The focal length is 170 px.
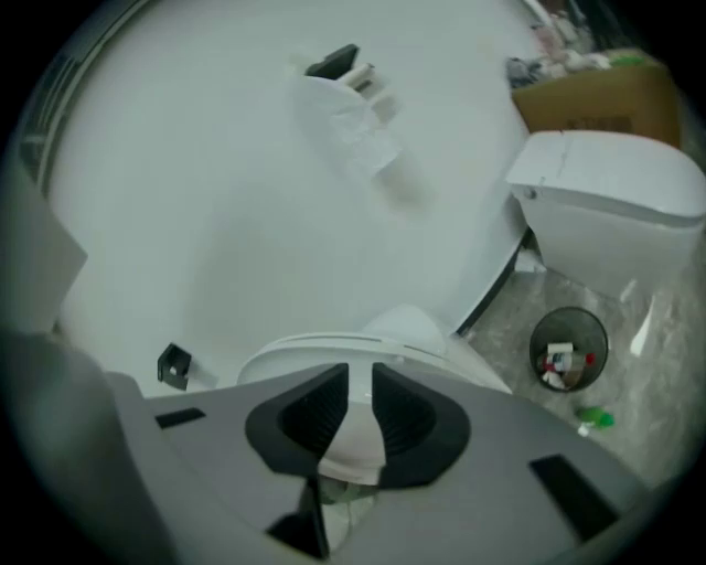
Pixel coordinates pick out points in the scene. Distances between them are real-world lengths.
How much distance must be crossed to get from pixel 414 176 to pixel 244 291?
62.2 centimetres

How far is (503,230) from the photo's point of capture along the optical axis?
23.86 inches

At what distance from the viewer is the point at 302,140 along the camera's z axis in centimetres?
34.3

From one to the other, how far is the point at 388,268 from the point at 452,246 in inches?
10.61

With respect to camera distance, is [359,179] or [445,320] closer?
[359,179]

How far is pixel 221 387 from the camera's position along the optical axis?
0.558 m

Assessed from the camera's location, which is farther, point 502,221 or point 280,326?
point 502,221

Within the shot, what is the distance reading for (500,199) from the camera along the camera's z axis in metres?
0.546

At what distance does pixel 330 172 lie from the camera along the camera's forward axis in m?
0.391

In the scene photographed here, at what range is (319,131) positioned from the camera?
343 millimetres

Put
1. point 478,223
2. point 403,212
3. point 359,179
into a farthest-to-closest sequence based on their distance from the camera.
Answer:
1. point 478,223
2. point 403,212
3. point 359,179

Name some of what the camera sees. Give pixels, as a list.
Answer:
- small bin [566, 349]

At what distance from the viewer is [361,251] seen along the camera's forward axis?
488mm

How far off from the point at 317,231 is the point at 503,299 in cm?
93.5

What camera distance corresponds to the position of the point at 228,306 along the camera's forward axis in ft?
1.474

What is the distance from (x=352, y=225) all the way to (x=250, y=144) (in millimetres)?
356

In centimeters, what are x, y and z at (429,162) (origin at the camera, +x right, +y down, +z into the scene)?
(22.8, -37.2, 43.4)

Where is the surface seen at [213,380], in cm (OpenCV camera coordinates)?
(-63.7, 43.9, 53.5)
